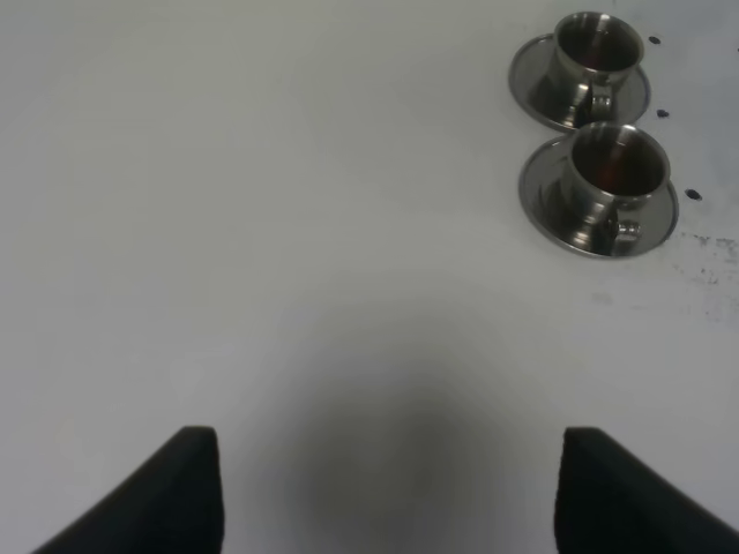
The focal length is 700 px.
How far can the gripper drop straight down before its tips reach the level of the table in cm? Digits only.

24.7

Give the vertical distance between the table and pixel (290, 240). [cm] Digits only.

0.0

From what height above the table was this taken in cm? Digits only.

36.6

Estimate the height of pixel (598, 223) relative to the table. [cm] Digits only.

2.1

